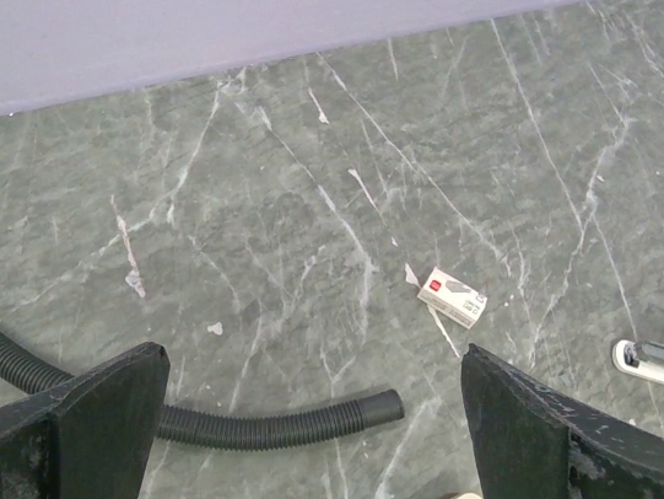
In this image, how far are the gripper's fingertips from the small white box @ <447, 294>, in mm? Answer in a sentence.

The Euclidean distance from the gripper fingertips to the small white box @ <447, 294> is 326 mm.

